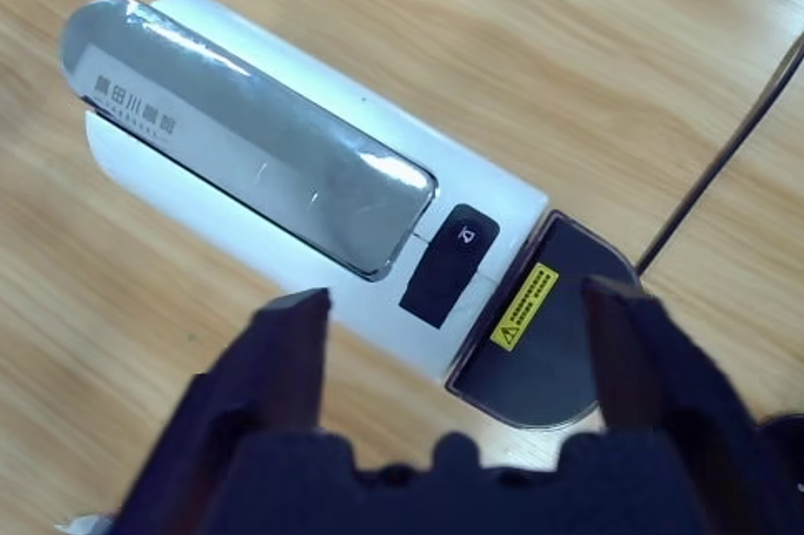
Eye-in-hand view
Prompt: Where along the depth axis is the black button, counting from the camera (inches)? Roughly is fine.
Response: 8 inches

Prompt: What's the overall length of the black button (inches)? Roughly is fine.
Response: 2 inches

